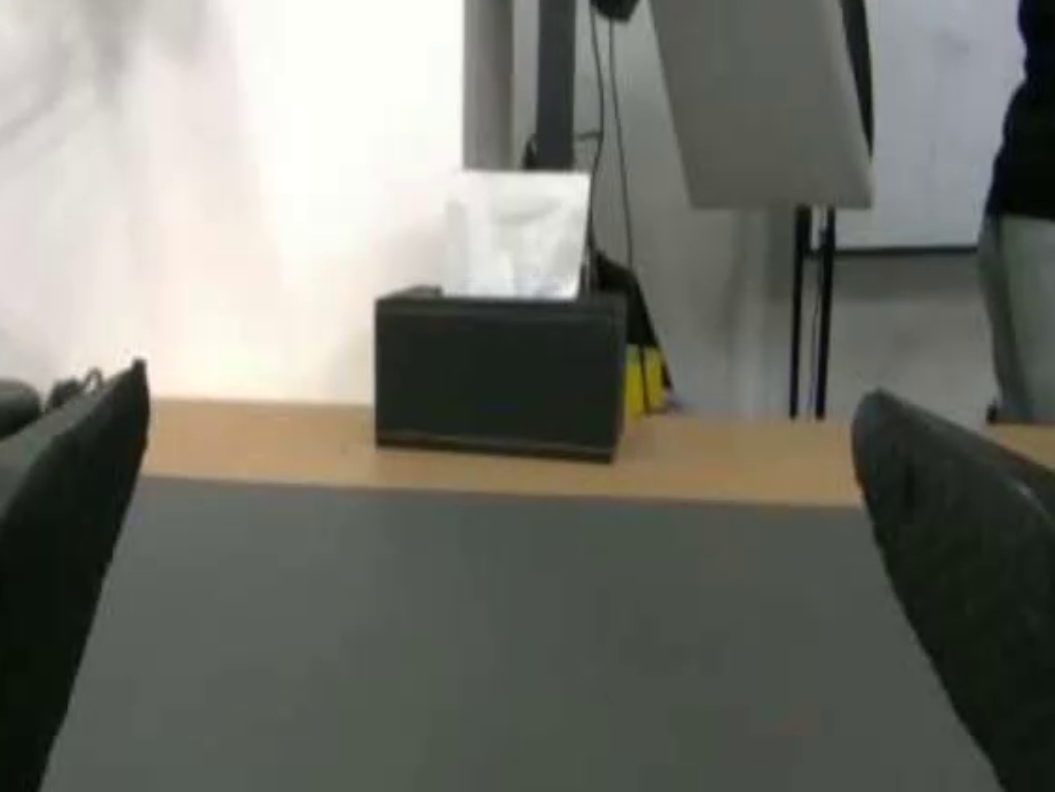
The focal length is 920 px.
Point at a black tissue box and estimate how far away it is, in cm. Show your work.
Position in the image: (482, 375)
Endpoints: (377, 370), (623, 378)
Span in the image = sqrt((623 - 377)^2 + (378 - 370)^2) = 246 px
True span: about 20.0 cm
Depth = focal length * true span / span in the image = 920 * 20.0 / 246 = 74.8 cm
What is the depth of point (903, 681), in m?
0.401
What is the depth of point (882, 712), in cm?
37.9
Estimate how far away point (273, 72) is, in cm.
91.7
